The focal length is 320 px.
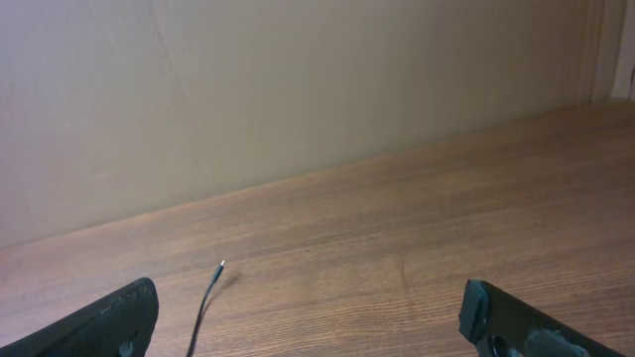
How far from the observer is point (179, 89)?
0.569 metres

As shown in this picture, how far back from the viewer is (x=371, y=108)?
1.933 feet

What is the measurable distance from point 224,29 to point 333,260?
40.7 cm

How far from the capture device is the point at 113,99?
1.885 ft

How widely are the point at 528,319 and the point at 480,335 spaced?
22 mm

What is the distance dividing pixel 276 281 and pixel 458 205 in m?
0.252

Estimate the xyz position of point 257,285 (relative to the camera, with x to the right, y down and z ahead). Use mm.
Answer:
(-68, 129, 385)

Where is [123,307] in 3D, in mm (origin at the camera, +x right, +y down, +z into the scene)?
(-46, 32, 77)

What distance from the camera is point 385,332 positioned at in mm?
284

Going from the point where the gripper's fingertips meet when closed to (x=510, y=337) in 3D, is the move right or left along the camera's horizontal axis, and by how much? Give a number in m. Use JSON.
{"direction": "right", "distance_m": 0.046}

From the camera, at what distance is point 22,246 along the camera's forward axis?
69.1cm

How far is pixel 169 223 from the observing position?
59.6 cm

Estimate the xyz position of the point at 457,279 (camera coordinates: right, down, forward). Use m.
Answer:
(0.141, 0.100, 0.315)

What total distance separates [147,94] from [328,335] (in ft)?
1.672

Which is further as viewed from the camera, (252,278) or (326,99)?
(326,99)

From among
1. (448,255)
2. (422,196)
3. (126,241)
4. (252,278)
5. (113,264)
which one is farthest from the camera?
(126,241)

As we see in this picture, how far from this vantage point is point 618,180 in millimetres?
378

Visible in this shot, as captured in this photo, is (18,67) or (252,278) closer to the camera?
(252,278)

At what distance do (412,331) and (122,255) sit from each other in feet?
1.577

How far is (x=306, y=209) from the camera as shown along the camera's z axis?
513mm

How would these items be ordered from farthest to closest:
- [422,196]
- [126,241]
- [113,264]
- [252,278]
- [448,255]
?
[126,241], [113,264], [422,196], [252,278], [448,255]

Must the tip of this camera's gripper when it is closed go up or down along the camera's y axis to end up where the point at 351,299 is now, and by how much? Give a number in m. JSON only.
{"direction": "down", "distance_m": 0.090}

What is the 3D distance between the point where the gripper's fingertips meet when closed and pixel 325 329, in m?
0.236

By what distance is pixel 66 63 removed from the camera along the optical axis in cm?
54.7

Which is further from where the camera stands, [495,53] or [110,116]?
[110,116]

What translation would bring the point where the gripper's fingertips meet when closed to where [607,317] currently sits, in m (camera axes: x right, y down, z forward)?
(0.227, 0.073, 0.152)

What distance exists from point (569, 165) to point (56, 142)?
859 millimetres
